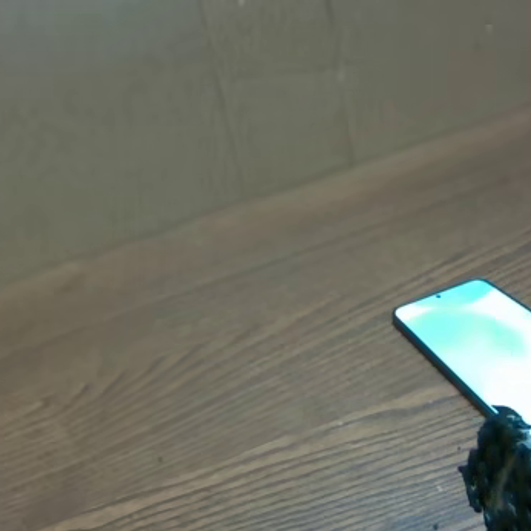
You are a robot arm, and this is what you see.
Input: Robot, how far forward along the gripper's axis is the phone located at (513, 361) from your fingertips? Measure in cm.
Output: 17.2 centimetres
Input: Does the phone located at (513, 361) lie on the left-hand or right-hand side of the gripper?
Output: Right
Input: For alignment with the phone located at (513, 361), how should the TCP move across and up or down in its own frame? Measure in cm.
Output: Right: 18.5 centimetres; down: 10.2 centimetres
